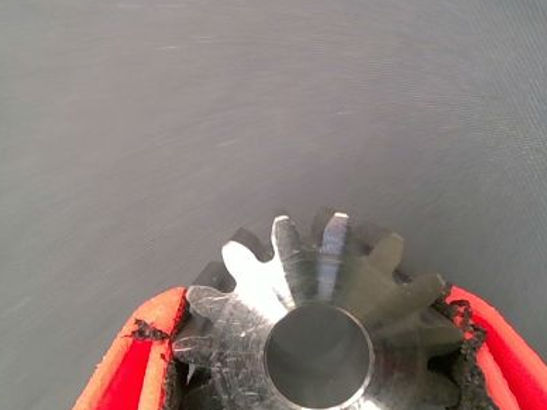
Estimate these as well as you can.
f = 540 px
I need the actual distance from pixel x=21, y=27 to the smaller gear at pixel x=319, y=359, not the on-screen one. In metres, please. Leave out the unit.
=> 0.127
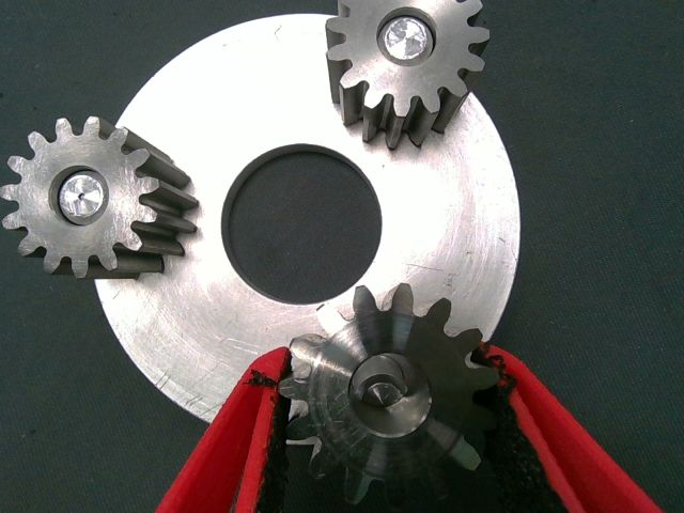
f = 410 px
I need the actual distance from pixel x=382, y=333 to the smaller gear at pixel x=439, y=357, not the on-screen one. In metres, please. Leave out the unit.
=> 0.012
